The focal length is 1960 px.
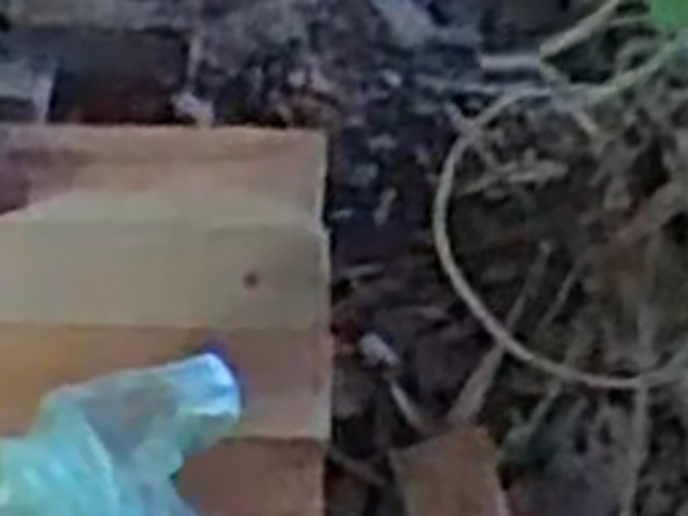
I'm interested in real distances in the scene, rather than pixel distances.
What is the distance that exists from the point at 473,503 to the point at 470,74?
26.9 cm

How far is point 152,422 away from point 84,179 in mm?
167

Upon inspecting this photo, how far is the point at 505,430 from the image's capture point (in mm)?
896

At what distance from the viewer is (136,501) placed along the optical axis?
2.285ft

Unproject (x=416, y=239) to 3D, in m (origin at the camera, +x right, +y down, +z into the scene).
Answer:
(0.035, -0.009, 0.966)

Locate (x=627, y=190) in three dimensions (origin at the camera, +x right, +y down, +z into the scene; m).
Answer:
(0.114, -0.027, 0.808)

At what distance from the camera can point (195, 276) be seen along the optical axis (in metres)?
0.838

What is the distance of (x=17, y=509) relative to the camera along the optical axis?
70.2 cm

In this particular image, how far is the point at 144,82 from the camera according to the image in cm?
100.5

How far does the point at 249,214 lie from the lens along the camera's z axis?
2.766 feet

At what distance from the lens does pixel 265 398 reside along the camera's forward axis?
32.46 inches

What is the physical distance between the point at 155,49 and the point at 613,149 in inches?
11.86

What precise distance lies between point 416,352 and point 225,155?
5.56 inches

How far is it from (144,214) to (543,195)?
8.89 inches

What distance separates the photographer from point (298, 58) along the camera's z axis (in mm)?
1034

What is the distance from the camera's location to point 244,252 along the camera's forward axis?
2.758 ft

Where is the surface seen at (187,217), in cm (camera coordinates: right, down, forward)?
(-6.7, -1.7, 84.3)
